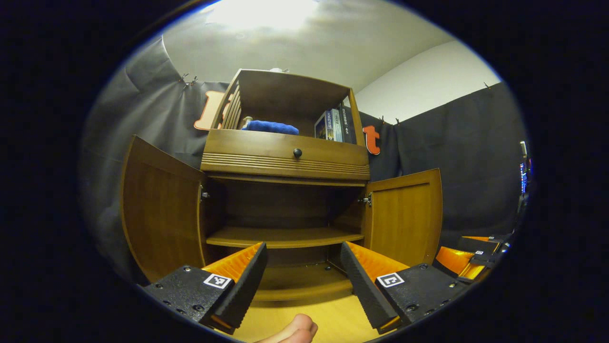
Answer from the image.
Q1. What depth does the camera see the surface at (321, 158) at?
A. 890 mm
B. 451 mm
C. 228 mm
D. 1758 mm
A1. B. 451 mm

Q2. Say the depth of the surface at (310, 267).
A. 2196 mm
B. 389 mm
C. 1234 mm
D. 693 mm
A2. D. 693 mm

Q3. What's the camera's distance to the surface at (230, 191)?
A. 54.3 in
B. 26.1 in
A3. B. 26.1 in

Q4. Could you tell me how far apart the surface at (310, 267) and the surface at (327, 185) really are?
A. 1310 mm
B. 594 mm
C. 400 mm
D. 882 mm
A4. B. 594 mm

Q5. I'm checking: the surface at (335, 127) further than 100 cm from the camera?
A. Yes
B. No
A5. B. No

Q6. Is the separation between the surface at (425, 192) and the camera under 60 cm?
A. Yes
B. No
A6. A. Yes

